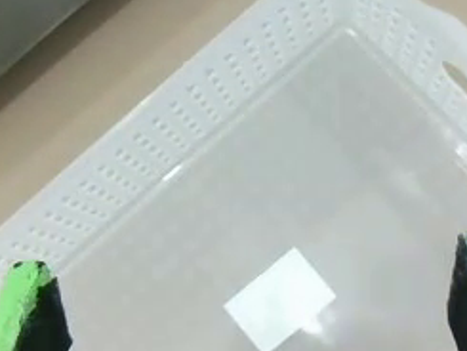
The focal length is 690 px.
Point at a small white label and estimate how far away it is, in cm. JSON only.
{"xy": [284, 300], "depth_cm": 36.4}
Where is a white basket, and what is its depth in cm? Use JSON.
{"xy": [317, 134], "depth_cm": 38.6}
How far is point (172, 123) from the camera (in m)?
0.36
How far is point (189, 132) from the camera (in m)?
0.38
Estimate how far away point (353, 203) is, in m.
0.37
